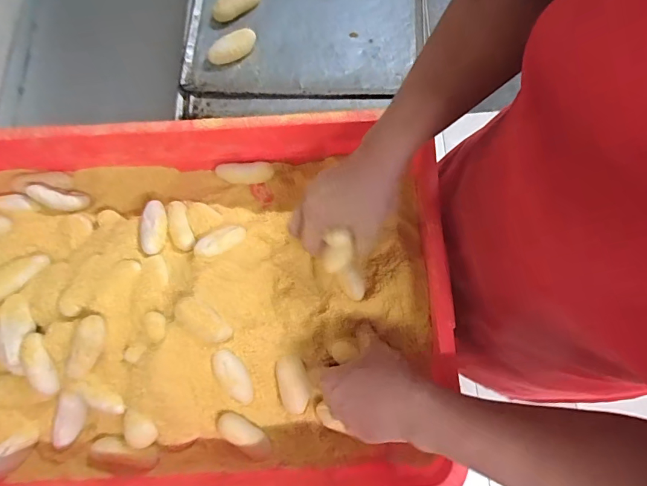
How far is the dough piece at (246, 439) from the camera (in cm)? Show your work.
Endpoints: (217, 418), (270, 453)
Physical size ~ 7.1 cm
Apparent size = sqrt((270 - 217)**2 + (453 - 418)**2) = 64 px
Focal length ~ 410 px
Distance from the camera = focal length * physical size / apparent size = 410 * 7.1 / 64 = 45.5 cm
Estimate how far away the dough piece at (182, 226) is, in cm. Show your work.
Endpoints: (172, 201), (186, 252)
Physical size ~ 6.6 cm
Apparent size = sqrt((186 - 172)**2 + (252 - 201)**2) = 53 px
Distance from the camera = focal length * physical size / apparent size = 410 * 6.6 / 53 = 51.1 cm
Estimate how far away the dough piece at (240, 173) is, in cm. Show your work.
Endpoints: (215, 173), (274, 170)
Physical size ~ 8.2 cm
Apparent size = sqrt((274 - 215)**2 + (173 - 170)**2) = 59 px
Distance from the camera = focal length * physical size / apparent size = 410 * 8.2 / 59 = 57.0 cm
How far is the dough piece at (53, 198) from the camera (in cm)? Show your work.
Endpoints: (24, 192), (89, 206)
Physical size ~ 8.7 cm
Apparent size = sqrt((89 - 24)**2 + (206 - 192)**2) = 66 px
Distance from the camera = focal length * physical size / apparent size = 410 * 8.7 / 66 = 54.0 cm
